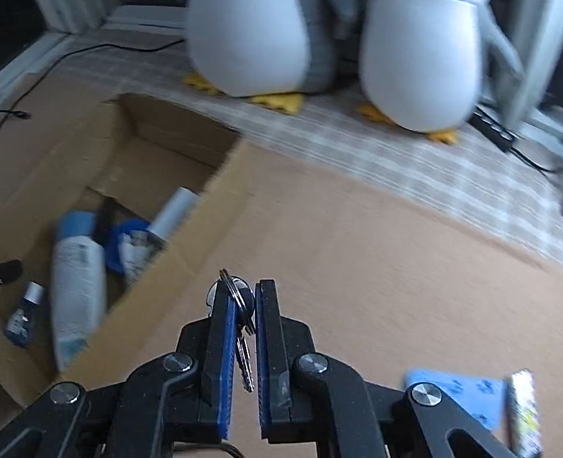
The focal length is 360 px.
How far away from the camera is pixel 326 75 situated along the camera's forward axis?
35.5cm

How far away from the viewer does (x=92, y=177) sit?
0.338 meters

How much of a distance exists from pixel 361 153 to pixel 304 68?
0.337 feet

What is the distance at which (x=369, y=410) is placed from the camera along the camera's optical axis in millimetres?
66

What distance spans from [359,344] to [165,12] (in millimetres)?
562

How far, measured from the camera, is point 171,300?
26.7 centimetres

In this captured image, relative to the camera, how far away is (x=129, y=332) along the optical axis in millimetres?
229

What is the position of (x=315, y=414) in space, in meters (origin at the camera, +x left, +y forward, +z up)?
(-0.008, 0.071, -0.040)

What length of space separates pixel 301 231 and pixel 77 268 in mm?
184

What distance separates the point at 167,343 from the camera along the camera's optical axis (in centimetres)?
25.6

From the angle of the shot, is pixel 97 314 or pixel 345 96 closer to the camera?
pixel 97 314

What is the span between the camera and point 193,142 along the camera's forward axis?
1.068 feet

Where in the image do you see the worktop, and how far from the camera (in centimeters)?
(391, 247), 28.5 centimeters

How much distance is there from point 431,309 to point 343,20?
27.0 centimetres

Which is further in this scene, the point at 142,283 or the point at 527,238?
the point at 527,238

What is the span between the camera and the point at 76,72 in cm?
47.6

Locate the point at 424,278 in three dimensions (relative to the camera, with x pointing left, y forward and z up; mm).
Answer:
(-112, 269, -40)

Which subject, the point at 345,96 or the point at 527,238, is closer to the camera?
the point at 527,238
